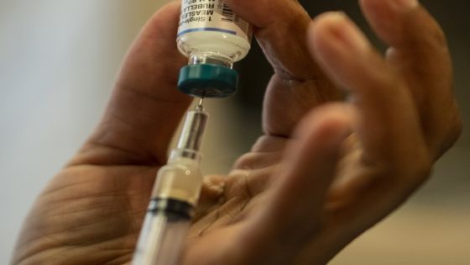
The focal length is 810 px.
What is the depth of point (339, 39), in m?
0.15
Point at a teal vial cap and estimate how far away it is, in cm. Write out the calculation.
Position in the image: (208, 81)
Edge pixels: (178, 79), (237, 82)
Span in pixels = √((237 − 178)² + (82 − 79)²) = 59 px
Physical span ≈ 1.4 cm
Distance = focal length × physical span / span in pixels = 810 × 1.4 / 59 = 19.2 cm
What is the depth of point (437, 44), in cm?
17.1
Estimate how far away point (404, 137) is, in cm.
15.7
